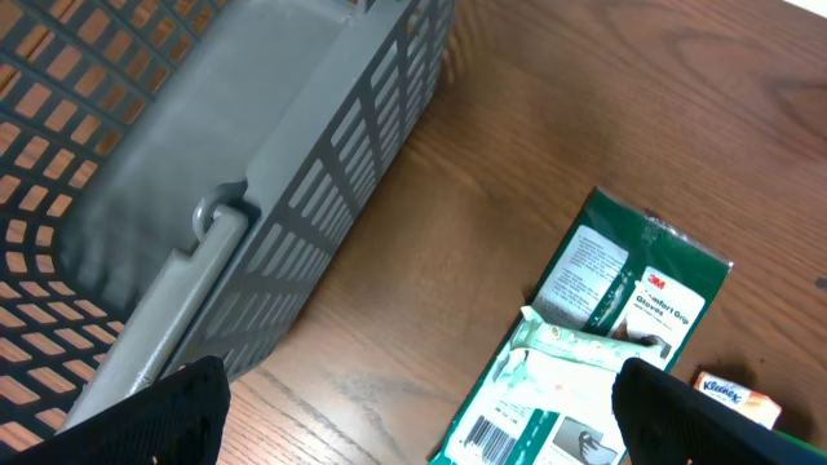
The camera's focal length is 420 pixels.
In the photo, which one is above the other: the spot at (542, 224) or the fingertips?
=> the spot at (542, 224)
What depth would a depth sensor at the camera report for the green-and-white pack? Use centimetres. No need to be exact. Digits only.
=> 38
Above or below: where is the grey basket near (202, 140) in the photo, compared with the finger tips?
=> above
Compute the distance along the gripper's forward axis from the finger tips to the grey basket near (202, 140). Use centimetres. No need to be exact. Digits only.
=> 33
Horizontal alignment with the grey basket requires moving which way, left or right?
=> left
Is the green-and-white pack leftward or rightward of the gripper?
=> right
